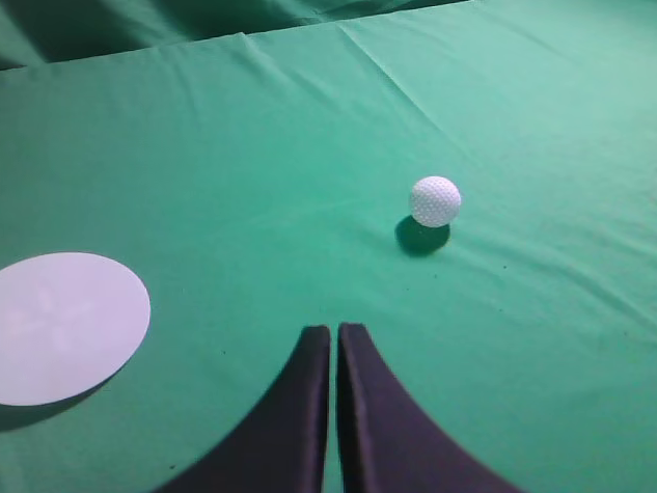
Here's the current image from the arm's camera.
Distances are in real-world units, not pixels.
point (x=215, y=203)–point (x=266, y=357) distance: 15.7 cm.
point (x=155, y=448) vs point (x=72, y=294) closest: Point (x=155, y=448).
distance point (x=155, y=448) to point (x=194, y=441): 2.1 cm.
viewer distance to point (x=194, y=441): 28.7 cm.
point (x=286, y=75) → point (x=290, y=348) length: 36.7 cm.
